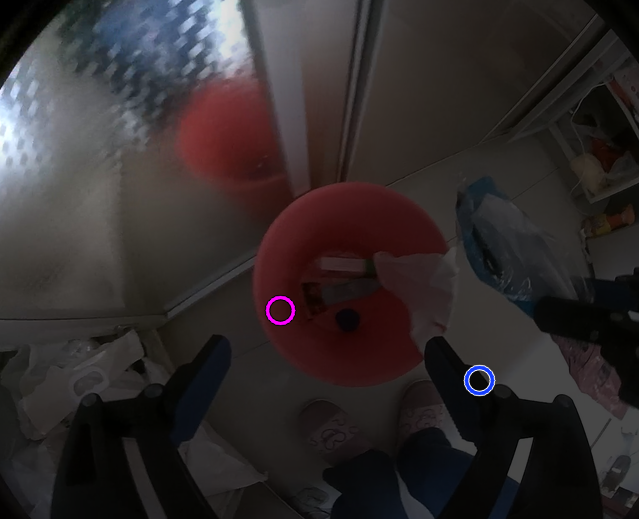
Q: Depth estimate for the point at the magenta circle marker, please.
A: 29.1 cm
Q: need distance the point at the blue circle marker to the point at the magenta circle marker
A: 24.5 cm
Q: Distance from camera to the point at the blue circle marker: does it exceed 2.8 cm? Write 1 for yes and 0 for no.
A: 1
